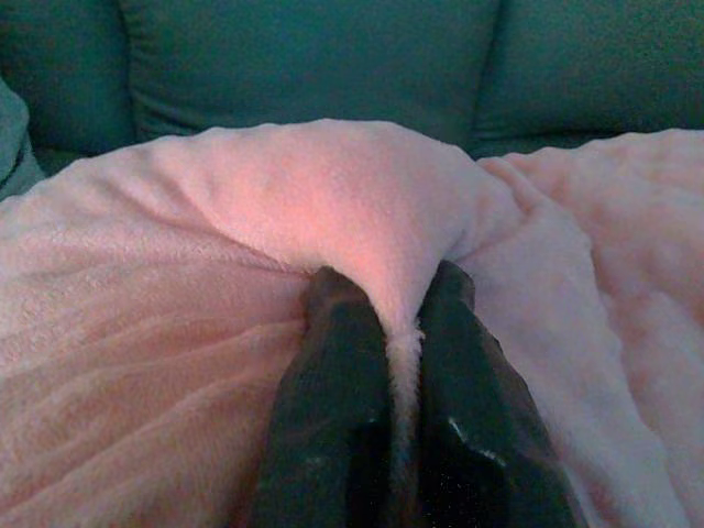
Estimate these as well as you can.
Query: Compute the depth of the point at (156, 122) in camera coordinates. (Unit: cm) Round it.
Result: 56 centimeters or so.
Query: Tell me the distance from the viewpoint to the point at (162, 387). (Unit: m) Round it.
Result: Looks like 0.08 meters.
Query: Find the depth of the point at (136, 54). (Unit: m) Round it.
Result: Roughly 0.52 meters from the viewpoint.
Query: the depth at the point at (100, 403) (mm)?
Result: Maybe 72 millimeters.
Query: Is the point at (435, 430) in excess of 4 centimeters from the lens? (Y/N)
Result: Y
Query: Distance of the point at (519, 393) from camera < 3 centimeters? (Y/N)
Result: N
